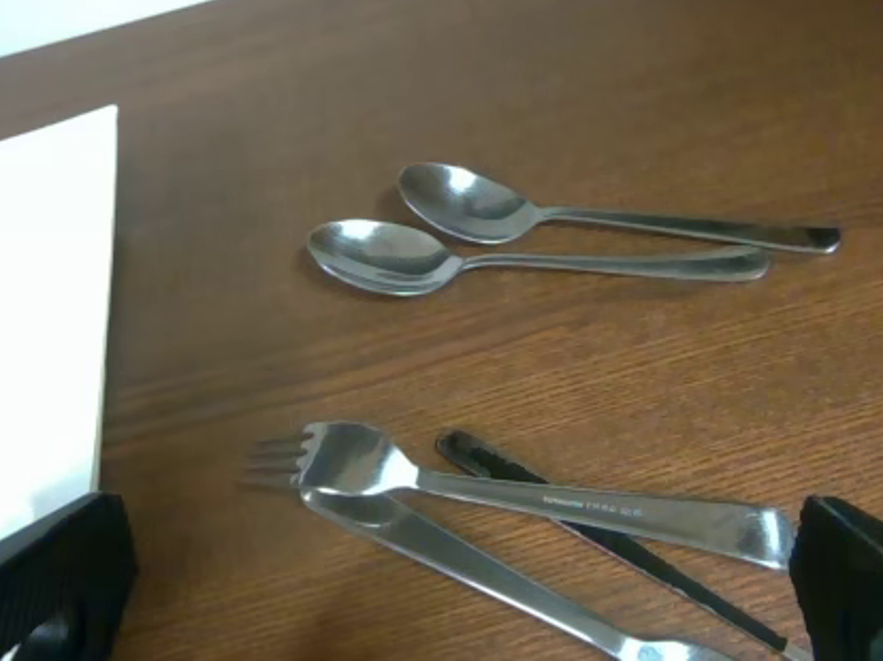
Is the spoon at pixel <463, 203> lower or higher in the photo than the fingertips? higher
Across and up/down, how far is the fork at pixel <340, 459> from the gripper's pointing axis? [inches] left 1.7 in and down 3.8 in
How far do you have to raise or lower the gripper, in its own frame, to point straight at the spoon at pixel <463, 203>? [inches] down 1.3 in
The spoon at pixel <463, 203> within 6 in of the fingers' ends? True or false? false
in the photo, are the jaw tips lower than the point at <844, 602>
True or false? false
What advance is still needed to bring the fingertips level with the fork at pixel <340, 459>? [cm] 13.0 cm
